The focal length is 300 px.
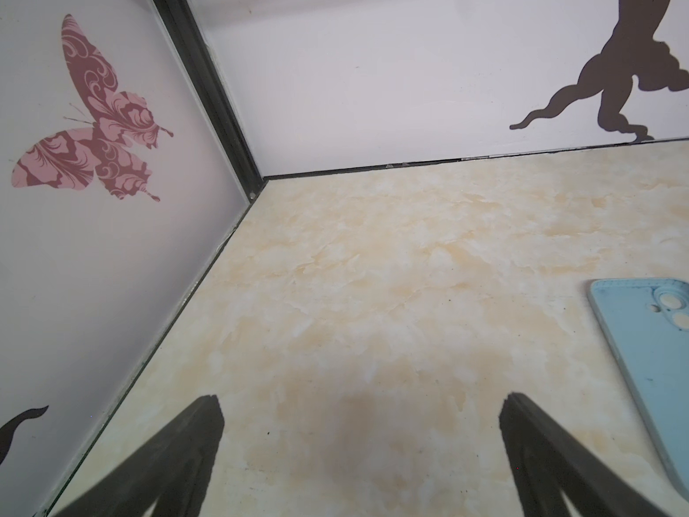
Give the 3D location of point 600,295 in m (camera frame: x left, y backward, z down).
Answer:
(-0.224, -0.251, 0.030)

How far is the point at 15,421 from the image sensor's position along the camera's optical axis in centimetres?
27.9

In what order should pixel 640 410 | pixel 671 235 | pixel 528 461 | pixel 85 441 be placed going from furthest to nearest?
pixel 85 441, pixel 671 235, pixel 640 410, pixel 528 461

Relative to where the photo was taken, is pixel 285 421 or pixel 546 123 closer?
pixel 285 421

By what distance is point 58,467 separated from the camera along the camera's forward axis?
1.008 feet

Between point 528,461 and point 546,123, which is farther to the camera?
point 546,123

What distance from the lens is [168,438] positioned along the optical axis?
7.6 centimetres

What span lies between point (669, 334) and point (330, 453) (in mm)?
269

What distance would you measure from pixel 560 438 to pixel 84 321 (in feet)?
1.357

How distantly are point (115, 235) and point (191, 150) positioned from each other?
17.1 centimetres

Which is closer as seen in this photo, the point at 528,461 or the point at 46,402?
the point at 528,461

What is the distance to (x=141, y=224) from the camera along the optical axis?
1.267 ft

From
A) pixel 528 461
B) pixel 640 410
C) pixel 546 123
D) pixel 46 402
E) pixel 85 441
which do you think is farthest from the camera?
pixel 546 123

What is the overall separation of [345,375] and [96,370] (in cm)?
28.0

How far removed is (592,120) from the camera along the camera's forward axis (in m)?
0.411

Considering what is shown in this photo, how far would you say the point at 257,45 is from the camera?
1.439ft

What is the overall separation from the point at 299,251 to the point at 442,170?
244 mm

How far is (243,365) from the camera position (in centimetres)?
28.9

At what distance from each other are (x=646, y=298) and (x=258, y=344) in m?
0.348

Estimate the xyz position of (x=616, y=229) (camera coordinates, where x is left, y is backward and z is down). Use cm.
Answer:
(-28.4, -29.5, -2.9)

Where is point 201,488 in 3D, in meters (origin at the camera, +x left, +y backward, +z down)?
(0.041, -0.091, 0.062)

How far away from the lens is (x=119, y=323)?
0.361 meters

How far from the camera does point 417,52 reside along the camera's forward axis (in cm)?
40.6
